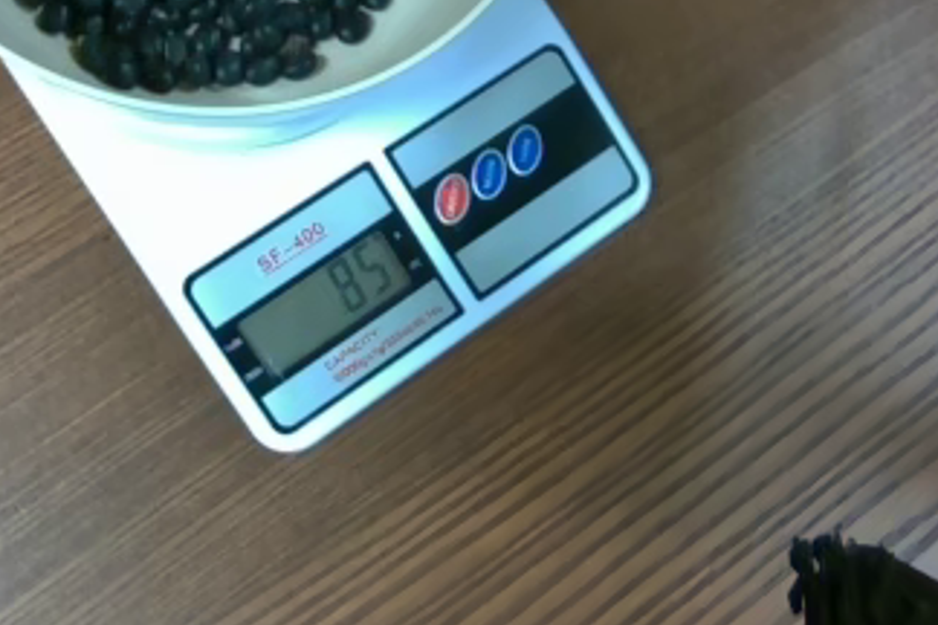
Query: Tell the distance of the fingers tips to the white scale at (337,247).
Result: about 19.2 centimetres
